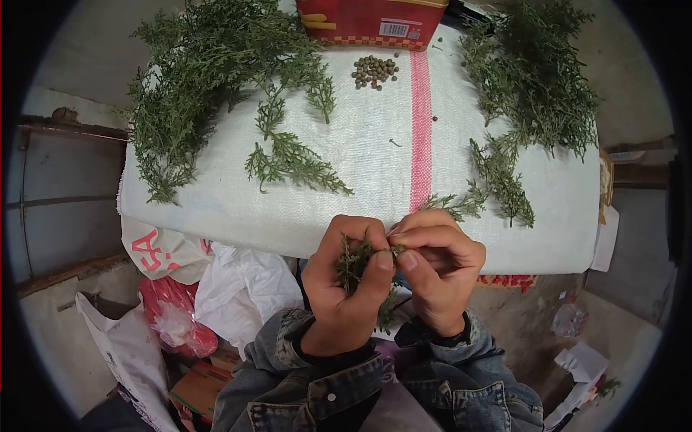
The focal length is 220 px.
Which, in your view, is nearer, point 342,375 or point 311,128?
point 342,375

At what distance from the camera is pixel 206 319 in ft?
2.039

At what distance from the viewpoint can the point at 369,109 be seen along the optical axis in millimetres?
274

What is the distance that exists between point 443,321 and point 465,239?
0.256ft

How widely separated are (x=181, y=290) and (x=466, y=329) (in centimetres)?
124.5

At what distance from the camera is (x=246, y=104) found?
0.280 metres

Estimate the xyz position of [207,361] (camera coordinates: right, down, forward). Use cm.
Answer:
(-96.6, 104.9, 105.4)

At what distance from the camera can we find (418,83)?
268mm

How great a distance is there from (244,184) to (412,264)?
244 millimetres

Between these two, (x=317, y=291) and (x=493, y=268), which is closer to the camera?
(x=317, y=291)

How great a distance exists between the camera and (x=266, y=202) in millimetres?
285

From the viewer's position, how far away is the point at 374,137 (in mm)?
277

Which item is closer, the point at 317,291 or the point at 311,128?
the point at 317,291

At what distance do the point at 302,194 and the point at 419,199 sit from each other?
0.152m

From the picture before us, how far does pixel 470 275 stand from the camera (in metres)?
0.167

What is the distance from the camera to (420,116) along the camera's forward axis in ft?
0.894

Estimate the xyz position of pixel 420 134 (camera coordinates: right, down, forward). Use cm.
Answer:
(10.2, -10.4, 27.5)

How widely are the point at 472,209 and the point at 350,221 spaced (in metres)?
0.202

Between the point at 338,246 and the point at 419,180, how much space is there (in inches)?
6.84

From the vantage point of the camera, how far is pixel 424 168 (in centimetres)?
27.7

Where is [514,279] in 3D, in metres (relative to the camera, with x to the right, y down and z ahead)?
(1.011, 0.404, 0.995)
